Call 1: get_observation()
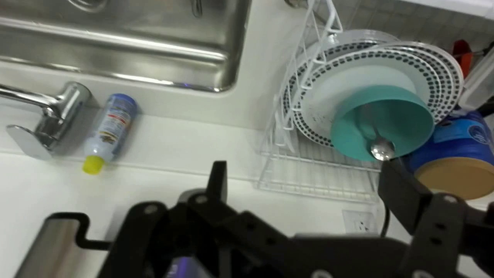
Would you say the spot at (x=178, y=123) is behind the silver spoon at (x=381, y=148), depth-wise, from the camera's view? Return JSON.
{"estimate": true}
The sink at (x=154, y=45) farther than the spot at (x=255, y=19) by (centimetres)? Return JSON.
{"estimate_cm": 18.2}
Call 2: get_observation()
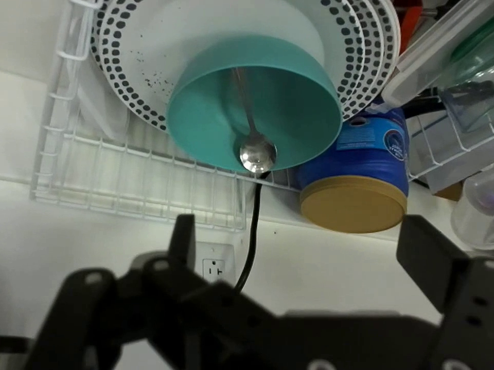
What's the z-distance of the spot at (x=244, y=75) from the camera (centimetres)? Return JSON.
{"estimate_cm": 37.6}
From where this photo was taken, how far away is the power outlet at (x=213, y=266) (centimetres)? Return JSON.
{"estimate_cm": 54.3}
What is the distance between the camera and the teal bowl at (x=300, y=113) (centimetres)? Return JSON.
{"estimate_cm": 42.0}
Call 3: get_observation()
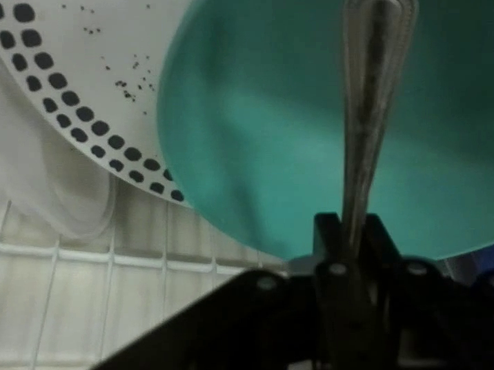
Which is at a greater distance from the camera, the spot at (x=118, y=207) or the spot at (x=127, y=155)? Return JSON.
{"estimate": "spot at (x=118, y=207)"}
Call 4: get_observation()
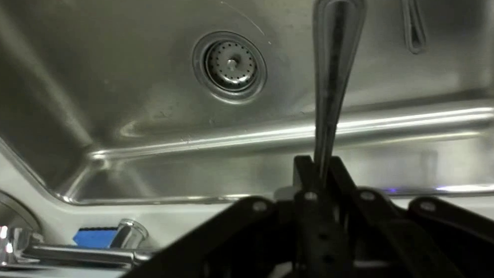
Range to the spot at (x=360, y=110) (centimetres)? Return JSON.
{"estimate_cm": 49.7}
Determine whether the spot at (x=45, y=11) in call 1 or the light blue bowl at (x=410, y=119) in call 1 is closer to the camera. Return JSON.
{"estimate": "light blue bowl at (x=410, y=119) in call 1"}
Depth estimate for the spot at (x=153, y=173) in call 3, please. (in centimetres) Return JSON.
{"estimate_cm": 27.1}
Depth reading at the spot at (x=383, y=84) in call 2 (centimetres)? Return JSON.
{"estimate_cm": 44.1}
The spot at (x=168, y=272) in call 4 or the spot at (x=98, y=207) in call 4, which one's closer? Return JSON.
{"estimate": "spot at (x=168, y=272) in call 4"}
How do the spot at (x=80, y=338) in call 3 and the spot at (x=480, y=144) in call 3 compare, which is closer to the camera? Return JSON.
{"estimate": "spot at (x=480, y=144) in call 3"}
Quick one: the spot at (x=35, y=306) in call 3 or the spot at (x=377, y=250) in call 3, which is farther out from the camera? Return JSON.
{"estimate": "spot at (x=35, y=306) in call 3"}
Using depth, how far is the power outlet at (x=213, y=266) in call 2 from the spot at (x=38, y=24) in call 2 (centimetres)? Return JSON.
{"estimate_cm": 37.9}
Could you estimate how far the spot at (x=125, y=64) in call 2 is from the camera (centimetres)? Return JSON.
{"estimate_cm": 38.0}
